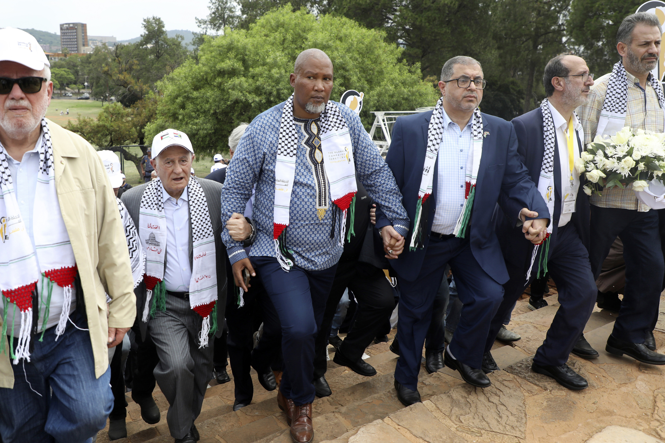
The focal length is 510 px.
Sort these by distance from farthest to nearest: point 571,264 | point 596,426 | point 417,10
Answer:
1. point 417,10
2. point 571,264
3. point 596,426

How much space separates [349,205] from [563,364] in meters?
1.95

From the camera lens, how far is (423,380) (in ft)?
12.8

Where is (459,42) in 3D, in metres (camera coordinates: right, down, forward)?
(7.90, -11.13, 31.89)

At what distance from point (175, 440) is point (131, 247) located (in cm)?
138

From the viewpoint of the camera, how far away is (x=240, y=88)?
19.3 meters

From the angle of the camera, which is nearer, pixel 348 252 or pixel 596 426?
pixel 596 426

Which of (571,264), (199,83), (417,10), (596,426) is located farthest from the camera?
(417,10)

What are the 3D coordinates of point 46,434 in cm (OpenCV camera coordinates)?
(-145, 108, 261)

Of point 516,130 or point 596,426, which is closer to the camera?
point 596,426

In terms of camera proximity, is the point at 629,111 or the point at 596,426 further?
the point at 629,111

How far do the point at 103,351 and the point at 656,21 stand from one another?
4.51m

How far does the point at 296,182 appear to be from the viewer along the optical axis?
3.31 m

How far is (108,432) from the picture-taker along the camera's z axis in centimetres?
412

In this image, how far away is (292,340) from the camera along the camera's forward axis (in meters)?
3.09

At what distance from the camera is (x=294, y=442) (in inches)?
122

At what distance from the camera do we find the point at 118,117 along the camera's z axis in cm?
2639

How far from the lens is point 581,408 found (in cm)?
333

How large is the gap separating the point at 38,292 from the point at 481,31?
33515mm

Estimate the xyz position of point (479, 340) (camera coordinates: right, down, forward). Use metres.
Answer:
(0.99, 0.80, 3.46)

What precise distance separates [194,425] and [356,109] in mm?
8589

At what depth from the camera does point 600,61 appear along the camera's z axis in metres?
27.4

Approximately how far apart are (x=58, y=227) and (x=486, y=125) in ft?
8.69
